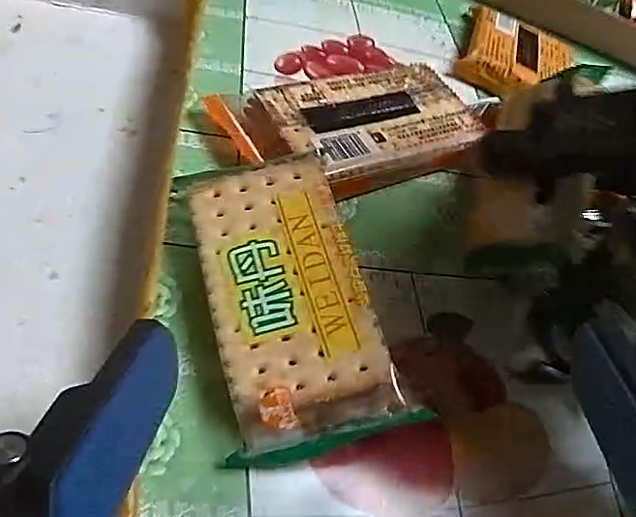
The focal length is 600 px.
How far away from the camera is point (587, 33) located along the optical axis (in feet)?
1.32

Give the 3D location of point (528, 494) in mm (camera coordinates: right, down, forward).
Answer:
(70, 84, 188)

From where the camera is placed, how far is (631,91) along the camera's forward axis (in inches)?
5.26

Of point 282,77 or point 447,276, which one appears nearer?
point 447,276

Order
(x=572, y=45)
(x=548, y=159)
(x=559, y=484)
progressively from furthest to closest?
(x=572, y=45), (x=559, y=484), (x=548, y=159)

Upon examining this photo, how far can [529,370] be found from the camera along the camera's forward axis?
21.9 centimetres

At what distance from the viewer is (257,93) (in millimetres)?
241

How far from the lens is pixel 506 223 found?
0.23m

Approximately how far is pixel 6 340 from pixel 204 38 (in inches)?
7.19

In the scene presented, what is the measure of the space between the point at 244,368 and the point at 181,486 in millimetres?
40

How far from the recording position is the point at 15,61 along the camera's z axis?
0.23 m

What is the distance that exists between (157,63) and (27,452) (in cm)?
21.5

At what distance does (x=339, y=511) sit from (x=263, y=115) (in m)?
0.15

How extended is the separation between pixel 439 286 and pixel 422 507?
0.295 ft

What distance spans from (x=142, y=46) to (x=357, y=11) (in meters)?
0.14

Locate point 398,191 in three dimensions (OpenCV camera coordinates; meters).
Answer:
(0.035, -0.029, 0.258)

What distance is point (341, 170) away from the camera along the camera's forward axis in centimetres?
22.9

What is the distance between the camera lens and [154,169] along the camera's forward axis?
8.53 inches

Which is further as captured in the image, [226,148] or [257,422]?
[226,148]

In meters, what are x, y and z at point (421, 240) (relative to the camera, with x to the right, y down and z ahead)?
(0.043, -0.007, 0.245)

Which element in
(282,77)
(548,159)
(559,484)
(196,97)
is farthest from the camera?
(282,77)

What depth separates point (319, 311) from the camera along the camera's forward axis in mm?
181

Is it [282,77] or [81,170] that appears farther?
[282,77]
